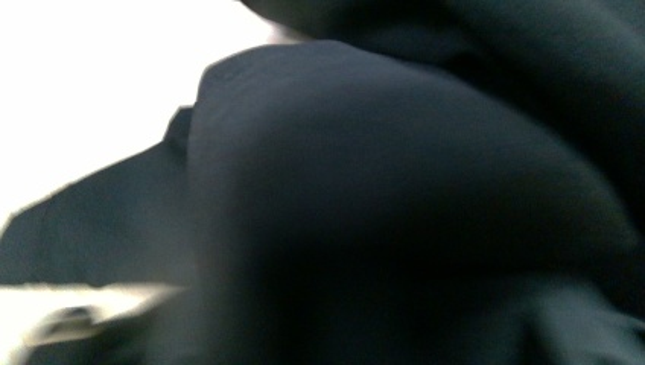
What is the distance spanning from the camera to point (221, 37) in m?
0.185

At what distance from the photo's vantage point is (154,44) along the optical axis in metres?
0.192

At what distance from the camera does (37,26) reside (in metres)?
0.222

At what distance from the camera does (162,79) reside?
177 millimetres

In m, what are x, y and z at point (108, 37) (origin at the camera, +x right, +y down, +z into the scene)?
(-0.132, -0.090, 0.203)

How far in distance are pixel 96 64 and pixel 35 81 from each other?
3.9 centimetres

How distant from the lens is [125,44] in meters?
0.197

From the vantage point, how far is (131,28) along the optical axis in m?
0.204

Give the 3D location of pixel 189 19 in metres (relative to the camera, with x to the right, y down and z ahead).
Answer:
(-0.080, -0.098, 0.197)

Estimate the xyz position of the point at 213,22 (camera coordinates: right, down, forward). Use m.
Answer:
(-0.063, -0.094, 0.192)

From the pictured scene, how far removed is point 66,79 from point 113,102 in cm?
4.4

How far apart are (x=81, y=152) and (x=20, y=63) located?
0.101 meters

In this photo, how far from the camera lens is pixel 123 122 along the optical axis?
0.552 ft

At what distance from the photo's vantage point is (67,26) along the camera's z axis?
216 millimetres

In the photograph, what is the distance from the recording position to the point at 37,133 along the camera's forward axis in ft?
0.573

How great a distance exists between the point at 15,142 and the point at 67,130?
29mm
